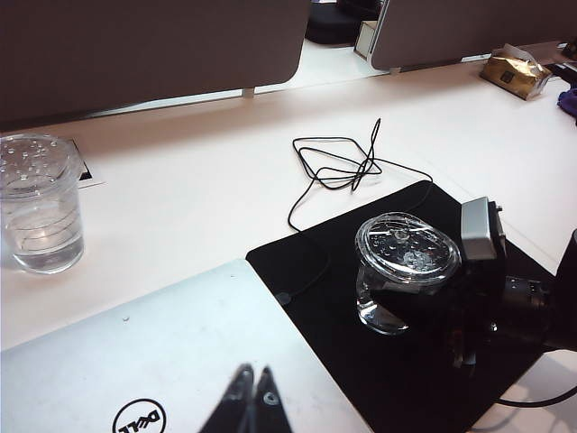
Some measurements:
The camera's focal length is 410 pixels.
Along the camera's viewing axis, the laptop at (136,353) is 0.372 metres out.
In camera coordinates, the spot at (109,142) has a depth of 0.610 metres.
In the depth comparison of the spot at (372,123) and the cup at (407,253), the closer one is the cup at (407,253).
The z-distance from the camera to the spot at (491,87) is 1.042 metres.
